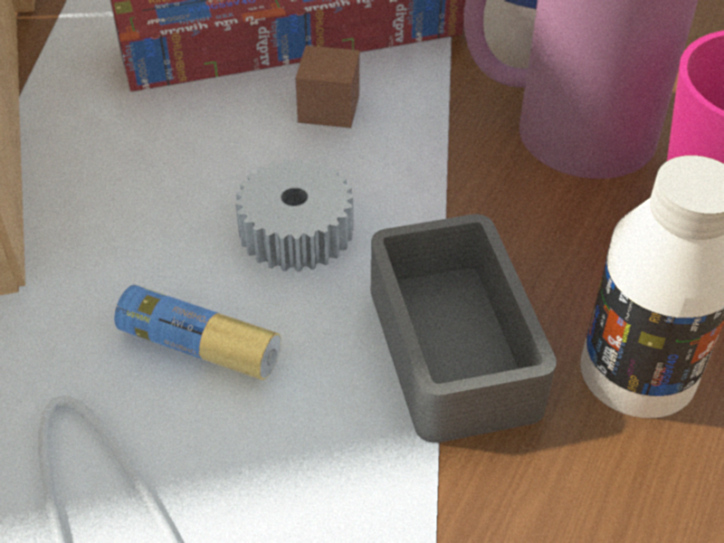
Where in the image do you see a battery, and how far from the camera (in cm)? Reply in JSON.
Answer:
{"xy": [197, 331], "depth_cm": 42.8}

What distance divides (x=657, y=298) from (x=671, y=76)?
163 mm

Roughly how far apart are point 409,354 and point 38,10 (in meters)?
0.365

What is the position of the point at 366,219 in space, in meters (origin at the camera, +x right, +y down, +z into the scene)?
(0.002, -0.025, 0.502)

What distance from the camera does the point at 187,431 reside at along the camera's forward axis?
0.417 metres

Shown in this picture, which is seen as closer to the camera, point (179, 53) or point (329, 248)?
point (329, 248)

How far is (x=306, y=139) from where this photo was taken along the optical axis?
543 millimetres

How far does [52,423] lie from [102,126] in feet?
0.629

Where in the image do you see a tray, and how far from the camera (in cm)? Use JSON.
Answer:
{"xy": [459, 328], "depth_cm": 45.1}

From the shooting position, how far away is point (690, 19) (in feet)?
1.559

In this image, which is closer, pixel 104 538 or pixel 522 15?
pixel 104 538

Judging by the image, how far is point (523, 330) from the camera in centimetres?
42.0

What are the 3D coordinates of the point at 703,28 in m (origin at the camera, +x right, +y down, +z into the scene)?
(0.205, -0.146, 0.616)

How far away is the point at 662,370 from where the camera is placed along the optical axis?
1.313ft

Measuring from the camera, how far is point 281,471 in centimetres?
40.5

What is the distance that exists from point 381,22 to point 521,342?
9.48 inches

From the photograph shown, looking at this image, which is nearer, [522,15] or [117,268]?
[117,268]

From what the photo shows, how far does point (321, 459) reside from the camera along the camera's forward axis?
40.9 cm

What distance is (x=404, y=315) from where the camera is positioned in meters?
0.417
